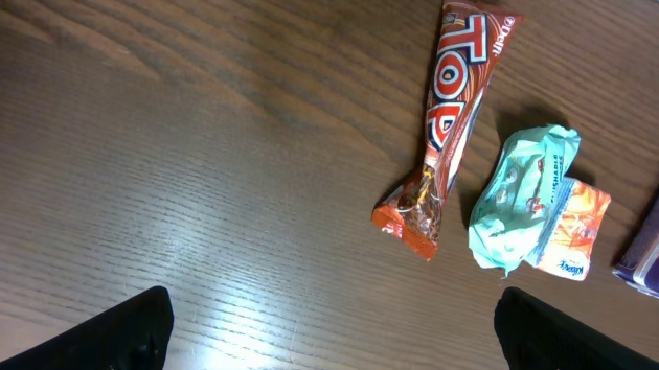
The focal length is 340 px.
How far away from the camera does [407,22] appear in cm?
23.4

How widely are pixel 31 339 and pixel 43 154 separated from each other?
13.1 cm

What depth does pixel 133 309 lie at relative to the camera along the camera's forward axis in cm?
7.9

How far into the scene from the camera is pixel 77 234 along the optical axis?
226mm

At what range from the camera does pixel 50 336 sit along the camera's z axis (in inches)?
9.33

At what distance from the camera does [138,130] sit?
0.220m

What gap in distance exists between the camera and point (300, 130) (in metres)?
0.237

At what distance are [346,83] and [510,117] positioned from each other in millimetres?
133

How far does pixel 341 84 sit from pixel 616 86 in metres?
0.229

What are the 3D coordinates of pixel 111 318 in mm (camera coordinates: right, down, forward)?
(-47, 29, 73)

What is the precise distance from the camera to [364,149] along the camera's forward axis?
0.247 metres

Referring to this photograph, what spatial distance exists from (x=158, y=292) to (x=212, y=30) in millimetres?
180

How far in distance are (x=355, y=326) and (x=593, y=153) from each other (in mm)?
247

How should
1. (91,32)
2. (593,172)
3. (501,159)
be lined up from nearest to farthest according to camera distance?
1. (91,32)
2. (501,159)
3. (593,172)

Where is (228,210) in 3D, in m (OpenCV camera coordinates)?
(-0.071, 0.018, 0.240)

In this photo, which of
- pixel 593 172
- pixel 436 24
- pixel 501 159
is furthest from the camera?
pixel 593 172

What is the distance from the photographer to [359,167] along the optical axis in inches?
9.82

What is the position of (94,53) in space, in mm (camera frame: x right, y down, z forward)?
(-144, -80, 207)

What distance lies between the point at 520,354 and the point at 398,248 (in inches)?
7.30

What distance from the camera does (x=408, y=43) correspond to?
23.7 cm

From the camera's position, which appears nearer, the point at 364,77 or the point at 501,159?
the point at 364,77

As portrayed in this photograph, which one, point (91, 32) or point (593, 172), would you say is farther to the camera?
point (593, 172)

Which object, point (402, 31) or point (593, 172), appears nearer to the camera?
point (402, 31)
